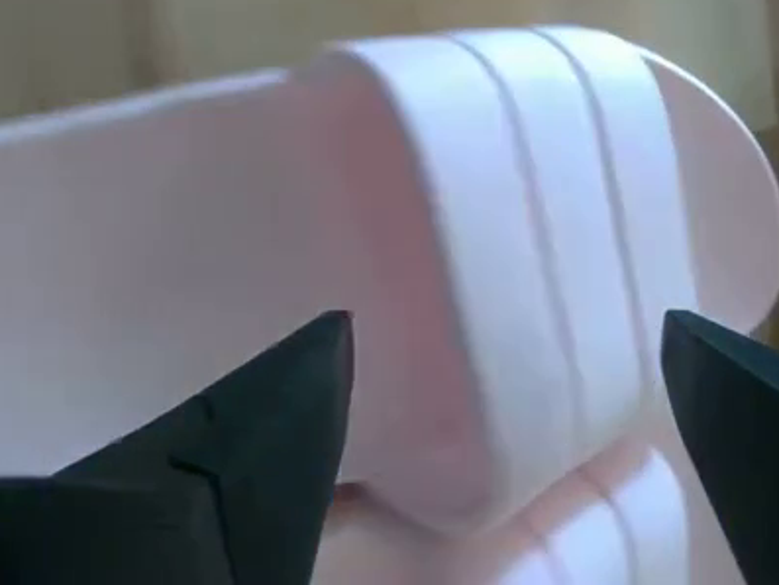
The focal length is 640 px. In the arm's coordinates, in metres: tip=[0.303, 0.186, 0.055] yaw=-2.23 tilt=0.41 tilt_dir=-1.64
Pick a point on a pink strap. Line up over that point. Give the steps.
Pink strap: pixel (524, 232)
Spot straight below the gripper: (419, 269)
Error right in the image ≈ 0.009 m
Error up in the image ≈ 0.016 m
Image right, in the arm's axes = (cos(yaw), sin(yaw)) = (cos(-2.23), sin(-2.23)) = (-0.612, -0.790)
Image up, in the arm's axes = (-sin(yaw), cos(yaw)) = (0.790, -0.612)
Move = error right × image right + error up × image up = 0.009 × (-0.612, -0.790) + 0.016 × (0.790, -0.612) = (0.007, -0.017) m
New position = tip + move = (0.303, 0.186) + (0.007, -0.017) = (0.310, 0.169) m
Distance to move = √(0.007² + (-0.017)²) = 0.018 m
Lined up before moving (within 0.02 m)? 0.018 < 0.02, so yes
